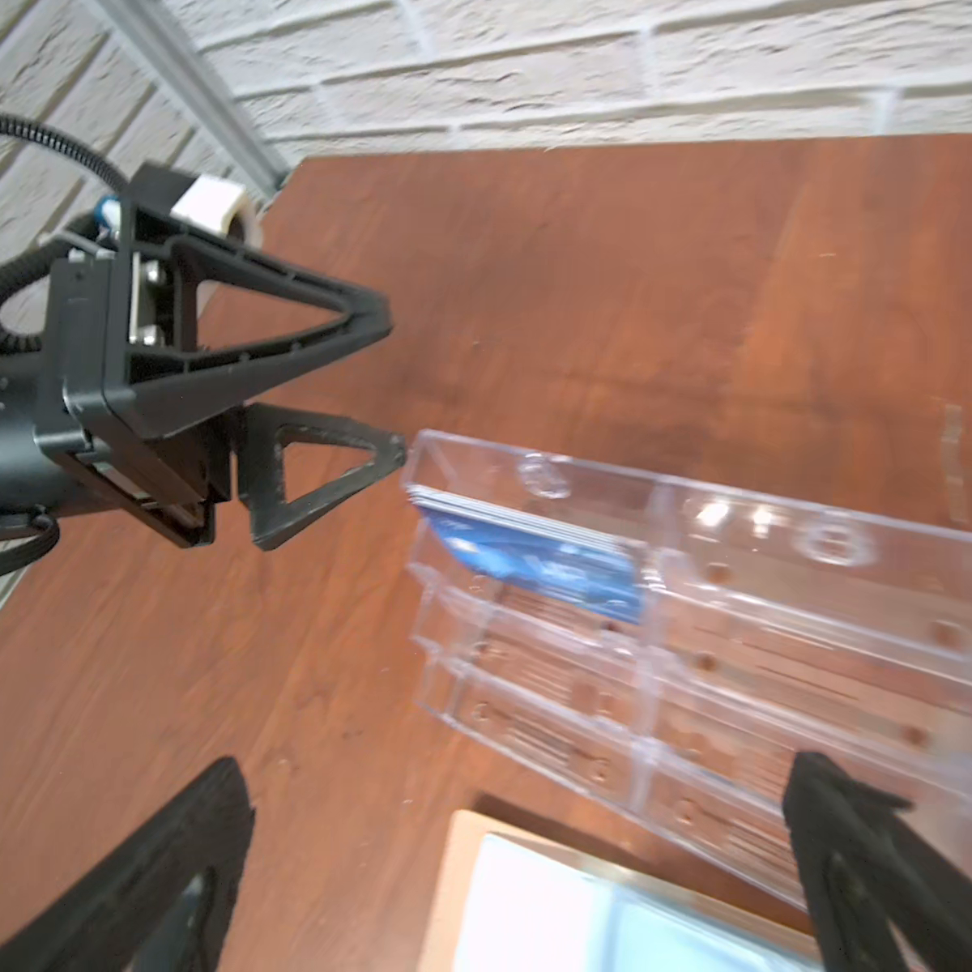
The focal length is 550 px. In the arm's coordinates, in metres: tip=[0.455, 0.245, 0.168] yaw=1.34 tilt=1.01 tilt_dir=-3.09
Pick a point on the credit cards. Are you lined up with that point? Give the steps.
Credit cards: pixel (544, 563)
Going straight down, the gripper lands at: (676, 788)
Gap right in the image ≈ -0.031 m
Gap up in the image ≈ 0.073 m
Image right, in the arm's axes = (cos(yaw), sin(yaw)) = (cos(1.34), sin(1.34)) = (0.229, 0.973)
Image up, in the arm's axes = (-sin(yaw), cos(yaw)) = (-0.973, 0.229)
Move = gap right · image right + gap up · image up = -0.031 · (0.229, 0.973) + 0.073 · (-0.973, 0.229) = (-0.078, -0.013) m
New position = tip + move = (0.455, 0.245) + (-0.078, -0.013) = (0.377, 0.232) m
Length of the move = √((-0.078)² + (-0.013)²) = 0.079 m
Lined up (within 0.02 m)? 0.079 ≥ 0.02, so no
